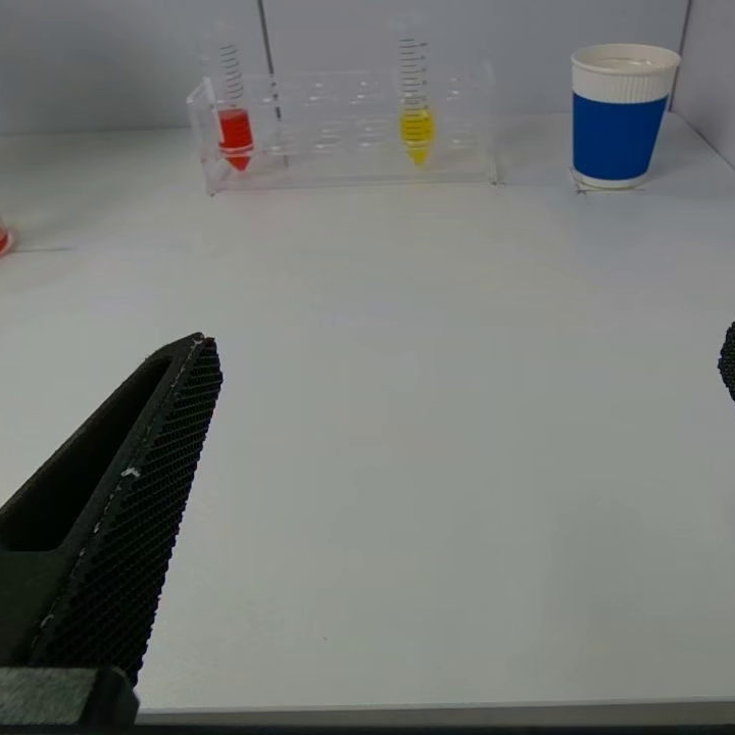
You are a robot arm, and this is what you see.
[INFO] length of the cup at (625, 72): 11 cm
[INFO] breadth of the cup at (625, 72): 6 cm
